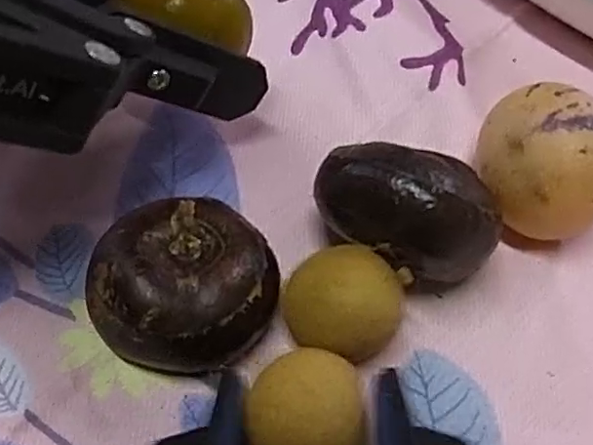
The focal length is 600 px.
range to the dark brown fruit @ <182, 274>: 12 cm
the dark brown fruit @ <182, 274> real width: 4 cm
